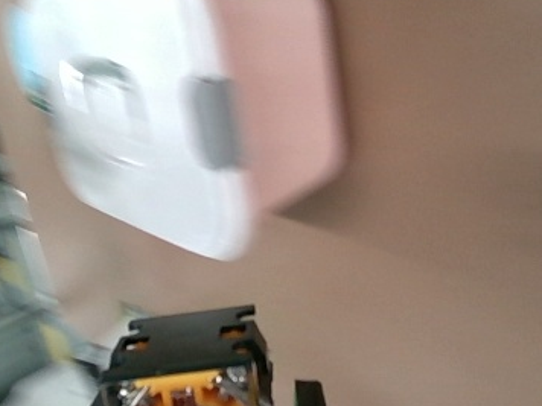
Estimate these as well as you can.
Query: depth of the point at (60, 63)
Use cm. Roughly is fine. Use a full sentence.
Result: The depth of the point at (60, 63) is 57 centimeters.
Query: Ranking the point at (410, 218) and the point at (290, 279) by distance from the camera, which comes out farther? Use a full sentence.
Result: Comparing how far the point at (410, 218) and the point at (290, 279) are from the camera, the farther is the point at (290, 279).
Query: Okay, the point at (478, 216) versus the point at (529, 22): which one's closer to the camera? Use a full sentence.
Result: Weighing the point at (478, 216) against the point at (529, 22) for camera distance, the nearer is the point at (529, 22).
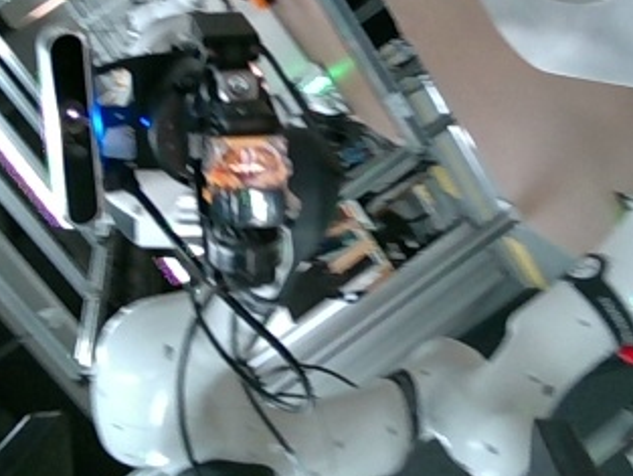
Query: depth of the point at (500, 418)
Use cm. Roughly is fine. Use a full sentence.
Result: The depth of the point at (500, 418) is 92 centimeters.
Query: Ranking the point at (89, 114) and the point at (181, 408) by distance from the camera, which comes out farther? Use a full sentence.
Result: Comparing how far the point at (89, 114) and the point at (181, 408) are from the camera, the farther is the point at (181, 408).
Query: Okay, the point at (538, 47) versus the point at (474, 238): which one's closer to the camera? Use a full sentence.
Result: Weighing the point at (538, 47) against the point at (474, 238) for camera distance, the nearer is the point at (538, 47).
